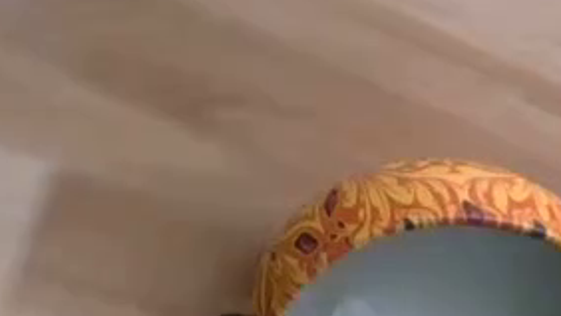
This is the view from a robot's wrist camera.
Find the distance between pixel (22, 146) and the camera. No need to be exact. Answer: about 12 centimeters
So how far away from us is pixel (327, 104) in this picture? No need to be exact. Answer: about 14 centimeters
How far into the scene is pixel (8, 18), counting from the camera? No need to be exact. Answer: about 12 centimeters
please estimate depth for pixel (209, 247)
No need to be exact. Answer: about 14 centimeters
How far do you reckon pixel (261, 38) is from pixel (68, 311)? No need to be exact. Answer: about 7 centimeters
Check: pixel (261, 38) nearer than 19 centimeters to camera? Answer yes or no. Answer: yes
Compute the depth of pixel (98, 86) in camera coordinates. No need to be exact. Answer: about 12 centimeters
